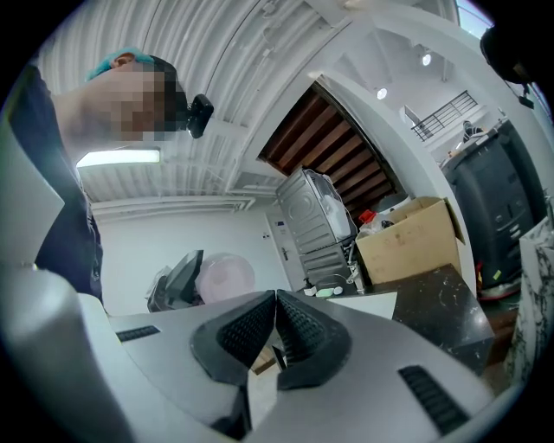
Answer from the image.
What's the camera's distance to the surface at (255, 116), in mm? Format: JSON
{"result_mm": 1314}
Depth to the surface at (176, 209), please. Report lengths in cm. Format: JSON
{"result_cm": 200}
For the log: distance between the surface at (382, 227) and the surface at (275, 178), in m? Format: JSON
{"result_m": 2.25}
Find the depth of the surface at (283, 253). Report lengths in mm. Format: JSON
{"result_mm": 3079}
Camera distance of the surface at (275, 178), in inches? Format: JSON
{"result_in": 104}
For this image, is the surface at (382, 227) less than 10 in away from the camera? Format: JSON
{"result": false}
